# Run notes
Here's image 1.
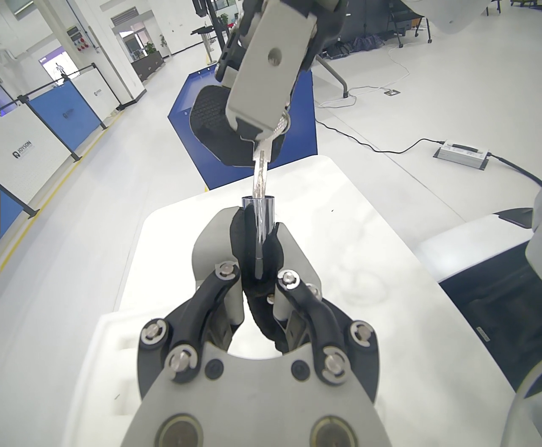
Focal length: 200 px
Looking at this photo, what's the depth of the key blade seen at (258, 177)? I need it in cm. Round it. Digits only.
11
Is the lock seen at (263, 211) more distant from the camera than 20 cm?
no
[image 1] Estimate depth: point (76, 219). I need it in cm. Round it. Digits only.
205
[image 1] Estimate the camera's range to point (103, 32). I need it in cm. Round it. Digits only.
397
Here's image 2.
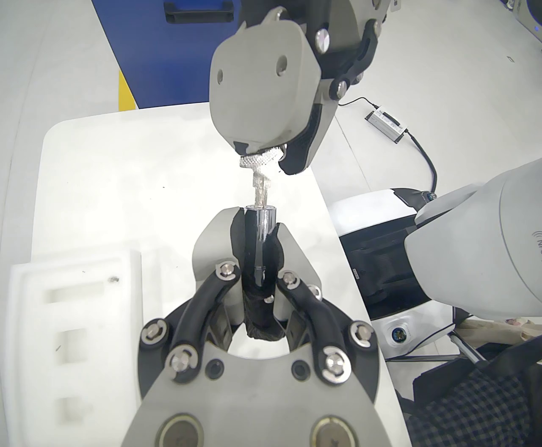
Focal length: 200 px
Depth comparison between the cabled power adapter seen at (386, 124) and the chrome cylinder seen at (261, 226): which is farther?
cabled power adapter
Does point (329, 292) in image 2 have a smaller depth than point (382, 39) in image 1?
yes
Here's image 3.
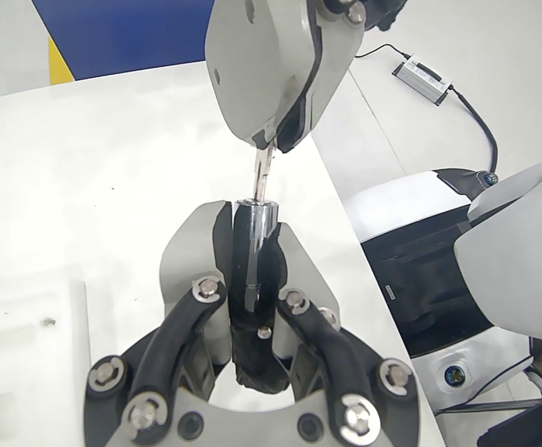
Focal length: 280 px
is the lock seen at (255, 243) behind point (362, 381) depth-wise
yes
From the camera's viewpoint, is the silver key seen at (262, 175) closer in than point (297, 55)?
no
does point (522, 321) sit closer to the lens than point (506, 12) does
yes
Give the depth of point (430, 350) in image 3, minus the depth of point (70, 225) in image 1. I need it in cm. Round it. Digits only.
-132
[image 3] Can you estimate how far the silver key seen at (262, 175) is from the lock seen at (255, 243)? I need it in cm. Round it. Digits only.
3
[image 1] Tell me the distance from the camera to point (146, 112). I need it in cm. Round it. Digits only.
402
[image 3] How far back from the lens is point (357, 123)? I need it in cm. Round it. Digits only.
136
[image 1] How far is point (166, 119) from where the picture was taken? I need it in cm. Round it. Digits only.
337
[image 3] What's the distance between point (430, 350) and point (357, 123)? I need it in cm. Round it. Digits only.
104
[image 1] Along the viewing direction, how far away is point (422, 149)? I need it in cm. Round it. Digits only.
138
